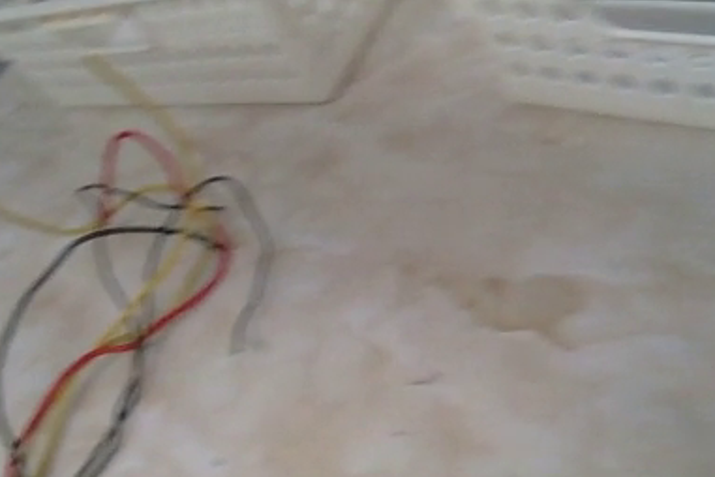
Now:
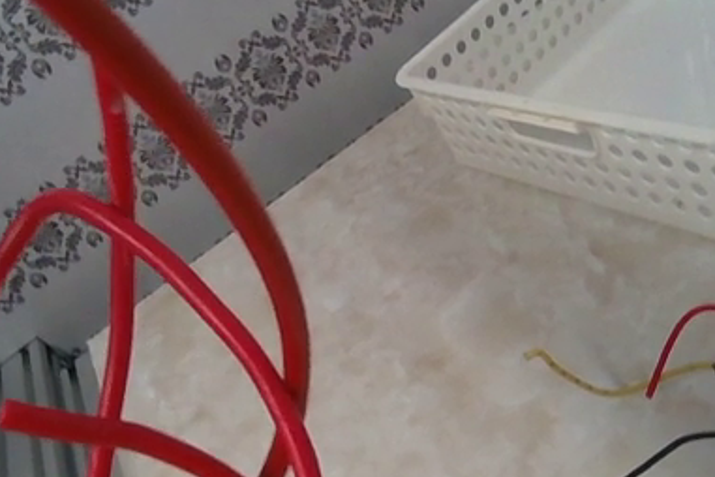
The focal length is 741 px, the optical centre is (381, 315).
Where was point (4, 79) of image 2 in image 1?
out of view
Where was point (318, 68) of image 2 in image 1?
out of view
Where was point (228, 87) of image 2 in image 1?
out of view
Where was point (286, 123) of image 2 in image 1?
out of view
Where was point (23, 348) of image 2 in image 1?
out of view
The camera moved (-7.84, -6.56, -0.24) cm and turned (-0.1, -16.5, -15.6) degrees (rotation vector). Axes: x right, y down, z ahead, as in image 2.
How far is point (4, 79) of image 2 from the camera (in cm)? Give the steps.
Same point in image 1: out of view, so can't triangulate
Estimated depth ≈ 55.1 cm
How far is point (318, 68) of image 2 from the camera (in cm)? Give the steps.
Same point in image 1: out of view, so can't triangulate
Estimated depth ≈ 65.5 cm
